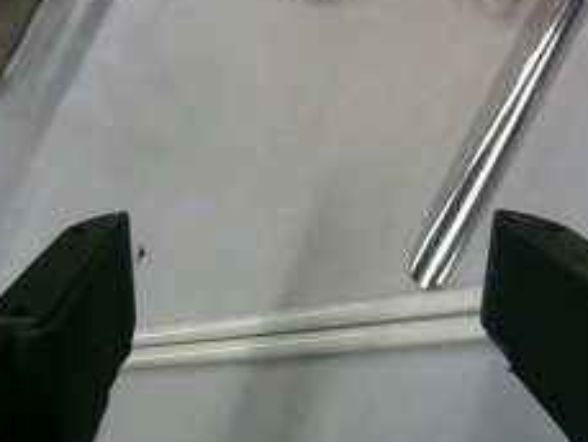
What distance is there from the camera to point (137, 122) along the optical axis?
0.18 metres

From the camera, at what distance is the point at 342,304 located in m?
0.16

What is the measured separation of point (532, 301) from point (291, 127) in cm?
10.6

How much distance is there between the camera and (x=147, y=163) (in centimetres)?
17.9

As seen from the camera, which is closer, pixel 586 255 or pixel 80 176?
pixel 586 255

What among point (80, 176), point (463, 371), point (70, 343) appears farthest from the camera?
point (80, 176)

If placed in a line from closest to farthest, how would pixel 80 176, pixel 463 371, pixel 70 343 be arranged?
1. pixel 70 343
2. pixel 463 371
3. pixel 80 176

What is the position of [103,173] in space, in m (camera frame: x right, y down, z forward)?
(-0.062, -0.016, 0.179)

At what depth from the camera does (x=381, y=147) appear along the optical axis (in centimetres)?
17.4

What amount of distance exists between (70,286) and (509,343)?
0.233 ft

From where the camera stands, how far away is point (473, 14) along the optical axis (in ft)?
0.60

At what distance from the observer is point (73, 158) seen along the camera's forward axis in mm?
181

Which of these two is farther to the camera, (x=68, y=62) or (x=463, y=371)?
(x=68, y=62)

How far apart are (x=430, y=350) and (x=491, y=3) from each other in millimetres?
113

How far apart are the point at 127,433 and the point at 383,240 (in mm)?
93

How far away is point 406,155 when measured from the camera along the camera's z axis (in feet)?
0.57

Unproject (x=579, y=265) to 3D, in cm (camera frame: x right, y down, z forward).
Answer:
(4.0, 0.6, 8.0)

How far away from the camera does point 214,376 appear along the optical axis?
16.2 centimetres

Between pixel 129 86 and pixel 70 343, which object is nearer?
pixel 70 343

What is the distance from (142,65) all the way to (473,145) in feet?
0.37

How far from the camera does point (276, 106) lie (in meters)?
0.18

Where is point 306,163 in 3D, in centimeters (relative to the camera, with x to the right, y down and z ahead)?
(0.4, -1.8, 17.5)

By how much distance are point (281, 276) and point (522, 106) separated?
0.09 m
